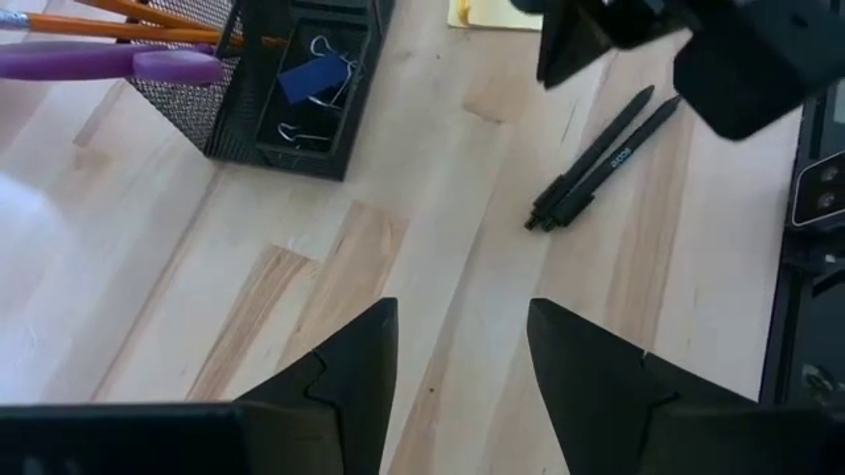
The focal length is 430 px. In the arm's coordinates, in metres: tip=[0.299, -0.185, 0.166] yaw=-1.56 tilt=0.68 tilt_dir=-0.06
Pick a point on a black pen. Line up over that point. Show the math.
Black pen: at (561, 185)
Going straight down, the gripper lands at: (429, 358)
Offset right in the picture ~ 0.090 m
Offset up in the picture ~ 0.113 m
Picture right, in the arm's axes = (cos(yaw), sin(yaw)) = (cos(-1.56), sin(-1.56)) = (0.011, -1.000)
Picture up, in the arm's axes = (-sin(yaw), cos(yaw)) = (1.000, 0.011)
Move = offset right * picture right + offset up * picture up = 0.090 * (0.011, -1.000) + 0.113 * (1.000, 0.011) = (0.114, -0.089) m
Target = tip + move = (0.299, -0.185) + (0.114, -0.089) = (0.413, -0.274) m
Distance to move = sqrt(0.114**2 + (-0.089)**2) = 0.145 m
Lined up before moving (within 0.02 m)? 0.145 >= 0.02, so no
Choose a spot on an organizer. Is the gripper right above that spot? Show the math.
Organizer: at (227, 114)
Going straight down, the gripper lands at: (429, 358)
Offset right in the picture ~ -0.140 m
Offset up in the picture ~ 0.163 m
Picture right, in the arm's axes = (cos(yaw), sin(yaw)) = (cos(-1.56), sin(-1.56)) = (0.011, -1.000)
Picture up, in the arm's axes = (-sin(yaw), cos(yaw)) = (1.000, 0.011)
Move = offset right * picture right + offset up * picture up = -0.140 * (0.011, -1.000) + 0.163 * (1.000, 0.011) = (0.161, 0.142) m
Target = tip + move = (0.299, -0.185) + (0.161, 0.142) = (0.460, -0.043) m
Distance to move = sqrt(0.161**2 + 0.142**2) = 0.215 m
Lined up (within 0.02 m)? 0.215 >= 0.02, so no
